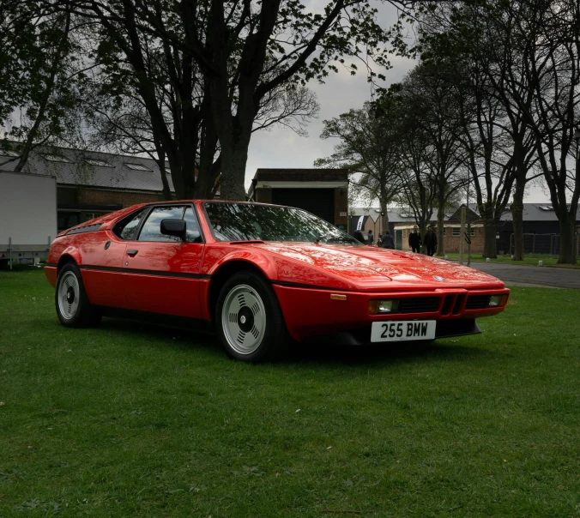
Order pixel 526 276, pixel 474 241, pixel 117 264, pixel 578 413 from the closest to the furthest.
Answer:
1. pixel 578 413
2. pixel 117 264
3. pixel 526 276
4. pixel 474 241

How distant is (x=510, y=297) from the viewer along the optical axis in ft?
35.5

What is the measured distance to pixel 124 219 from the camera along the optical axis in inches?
260

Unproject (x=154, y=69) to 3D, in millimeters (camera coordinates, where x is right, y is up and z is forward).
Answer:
(-3829, 5361, 17906)

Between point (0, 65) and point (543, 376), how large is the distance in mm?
14436

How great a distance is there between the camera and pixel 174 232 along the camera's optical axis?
5422 millimetres

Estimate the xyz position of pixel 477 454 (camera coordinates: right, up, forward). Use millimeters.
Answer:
(825, -863, 2781)

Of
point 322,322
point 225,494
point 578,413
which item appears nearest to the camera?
point 225,494

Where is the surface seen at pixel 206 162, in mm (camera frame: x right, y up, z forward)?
(-2451, 2828, 18516)

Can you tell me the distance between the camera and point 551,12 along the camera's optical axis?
65.7 ft

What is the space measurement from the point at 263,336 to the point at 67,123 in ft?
63.7

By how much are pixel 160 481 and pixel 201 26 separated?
1457 cm

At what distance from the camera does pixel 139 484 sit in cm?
249

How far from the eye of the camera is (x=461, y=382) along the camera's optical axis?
410cm

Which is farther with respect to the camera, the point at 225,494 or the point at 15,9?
the point at 15,9

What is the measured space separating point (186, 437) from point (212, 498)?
711mm

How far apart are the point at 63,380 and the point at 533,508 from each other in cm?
313

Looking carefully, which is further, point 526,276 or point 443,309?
point 526,276

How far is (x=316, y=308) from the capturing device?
443 cm

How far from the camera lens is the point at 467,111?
1201 inches

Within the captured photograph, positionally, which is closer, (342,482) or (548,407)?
(342,482)

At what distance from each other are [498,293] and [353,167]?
41.4 metres

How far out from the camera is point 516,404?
11.8ft
